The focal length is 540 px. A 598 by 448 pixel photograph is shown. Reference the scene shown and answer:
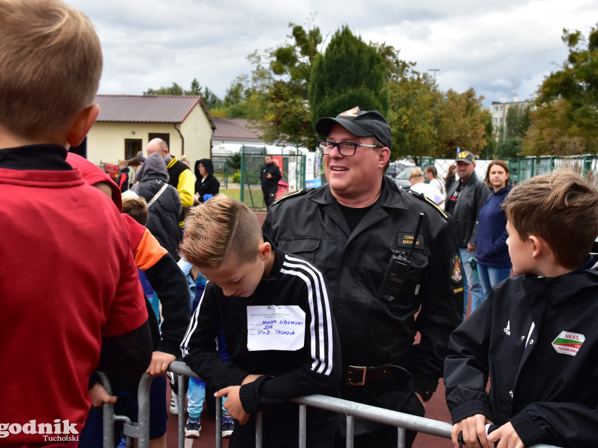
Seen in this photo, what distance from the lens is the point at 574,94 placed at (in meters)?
30.6

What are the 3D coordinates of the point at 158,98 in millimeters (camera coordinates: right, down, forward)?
(-11679, -10480, 44575)

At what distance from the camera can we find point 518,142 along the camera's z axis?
262ft

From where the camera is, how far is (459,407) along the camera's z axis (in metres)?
1.88

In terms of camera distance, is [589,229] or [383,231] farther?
[383,231]

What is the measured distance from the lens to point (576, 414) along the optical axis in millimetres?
1650

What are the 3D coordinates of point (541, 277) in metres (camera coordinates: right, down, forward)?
(0.84, 0.18, 1.86)

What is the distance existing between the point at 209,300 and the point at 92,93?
115cm

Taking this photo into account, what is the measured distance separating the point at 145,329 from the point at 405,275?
1373 mm

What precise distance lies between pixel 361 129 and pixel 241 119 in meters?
78.1

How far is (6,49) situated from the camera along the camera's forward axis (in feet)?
3.30

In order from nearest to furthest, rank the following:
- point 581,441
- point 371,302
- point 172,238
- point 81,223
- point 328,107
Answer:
point 81,223 → point 581,441 → point 371,302 → point 172,238 → point 328,107

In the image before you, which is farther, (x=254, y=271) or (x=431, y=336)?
(x=431, y=336)

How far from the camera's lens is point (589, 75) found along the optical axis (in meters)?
29.5

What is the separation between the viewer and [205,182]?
10344 millimetres

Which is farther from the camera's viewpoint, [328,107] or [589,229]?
[328,107]

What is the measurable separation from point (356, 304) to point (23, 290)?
63.6 inches

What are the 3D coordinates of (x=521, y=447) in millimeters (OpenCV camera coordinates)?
(690, 694, 1667)

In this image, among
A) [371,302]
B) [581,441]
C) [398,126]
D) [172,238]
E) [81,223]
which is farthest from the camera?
[398,126]

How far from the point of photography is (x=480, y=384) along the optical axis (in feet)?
6.33

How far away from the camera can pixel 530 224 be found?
1.88 metres

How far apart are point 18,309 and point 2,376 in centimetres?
13

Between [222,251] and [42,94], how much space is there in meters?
0.92
